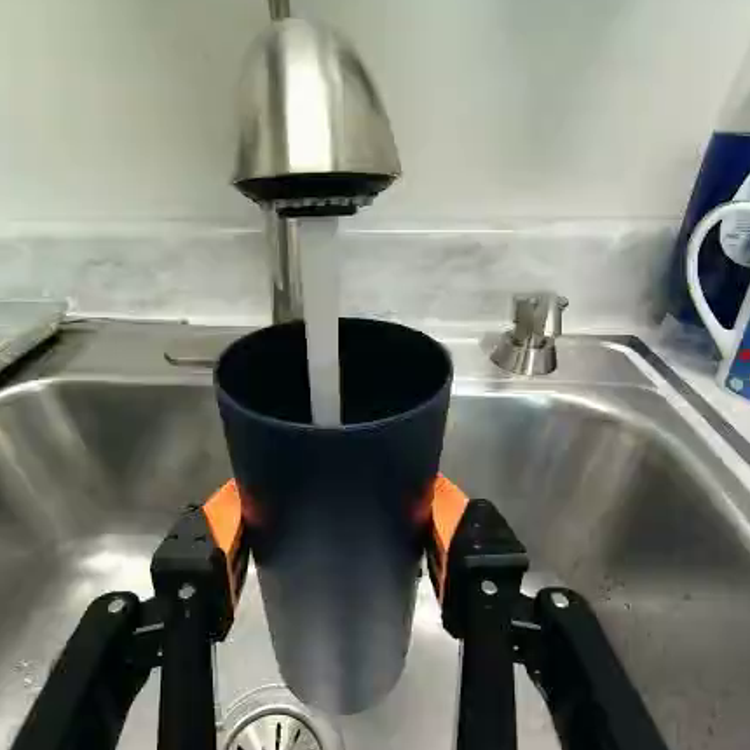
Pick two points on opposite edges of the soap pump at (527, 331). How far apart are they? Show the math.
True size: about 6.6 cm
Edges: (520, 373), (534, 291)
Size in pixels = sqrt((534 - 520)^2 + (373 - 291)^2) = 83 px
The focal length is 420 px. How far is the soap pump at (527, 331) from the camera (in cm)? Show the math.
Distance from the camera = focal length * true size / size in pixels = 420 * 6.6 / 83 = 33.4 cm
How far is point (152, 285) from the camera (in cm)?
44.6
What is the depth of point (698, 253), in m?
0.301
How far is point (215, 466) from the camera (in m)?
0.397
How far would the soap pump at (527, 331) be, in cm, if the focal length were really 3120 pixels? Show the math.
Distance from the camera = focal length * true size / size in pixels = 3120 * 6.6 / 83 = 248.1 cm
